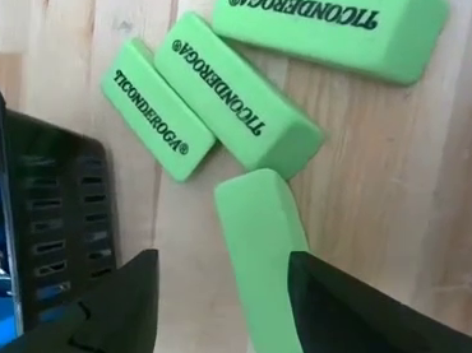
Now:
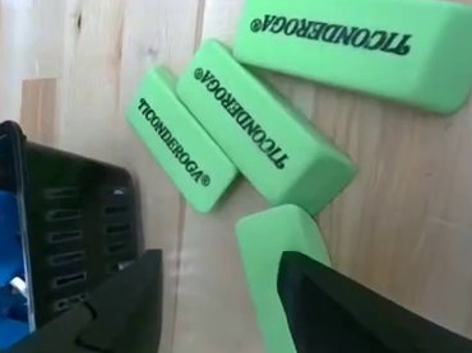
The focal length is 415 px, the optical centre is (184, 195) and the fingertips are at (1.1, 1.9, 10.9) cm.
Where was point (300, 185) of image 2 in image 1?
[275, 150]
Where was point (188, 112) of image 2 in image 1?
[166, 83]
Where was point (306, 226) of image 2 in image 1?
[281, 189]
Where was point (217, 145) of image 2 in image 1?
[195, 115]
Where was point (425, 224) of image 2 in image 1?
[385, 185]
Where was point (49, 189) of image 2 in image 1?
[27, 156]
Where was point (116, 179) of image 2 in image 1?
[92, 150]
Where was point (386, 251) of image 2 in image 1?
[351, 210]
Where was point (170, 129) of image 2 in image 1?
[147, 100]
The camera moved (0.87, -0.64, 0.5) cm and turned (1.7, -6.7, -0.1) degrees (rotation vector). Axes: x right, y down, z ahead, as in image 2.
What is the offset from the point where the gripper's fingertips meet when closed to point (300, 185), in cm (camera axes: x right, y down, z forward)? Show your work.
Match in image 1: (275, 150)
Lens distortion: small
Without the rotation = (275, 150) rotated by (-1.7, 6.7, 0.1) degrees = (327, 161)
Shift in x = 327 - 300 = 27 px
Pixels from centre = 327 - 184 = 143 px
Depth = (focal length * move right - pixels from centre * move ahead) / shift = (415 * 0.87 - 143 * 0.5) / 27 = (361.05 - 71.5) / 27 = 289.55 / 27 = 10.7 cm
Right of the camera = (x - centre x) * depth / focal length = (300 - 184) * 10.7 / 415 = 3.0 cm
Down from the camera = (y - centre y) * depth / focal length = (185 - 195) * 10.7 / 415 = -0.3 cm
From the fingertips = (right, down, depth) - fingertips = (3.0, -0.3, 10.7) - (1.1, 1.9, 10.9) = (1.9, -2.2, -0.2) cm
Between the fingers? no
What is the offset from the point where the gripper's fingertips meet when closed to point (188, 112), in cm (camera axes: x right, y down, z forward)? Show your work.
Match in image 1: (166, 83)
Lens distortion: small
Without the rotation = (166, 83) rotated by (-1.7, 6.7, 0.1) degrees = (215, 96)
Shift in x = 215 - 188 = 27 px
Pixels from centre = 215 - 184 = 31 px
Depth = (focal length * move right - pixels from centre * move ahead) / shift = (415 * 0.87 - 31 * 0.5) / 27 = (361.05 - 15.5) / 27 = 345.55 / 27 = 12.8 cm
Right of the camera = (x - centre x) * depth / focal length = (188 - 184) * 12.8 / 415 = 0.1 cm
Down from the camera = (y - centre y) * depth / focal length = (112 - 195) * 12.8 / 415 = -2.6 cm
From the fingertips = (right, down, depth) - fingertips = (0.1, -2.6, 12.8) - (1.1, 1.9, 10.9) = (-1.0, -4.5, 1.9) cm
Between the fingers? no
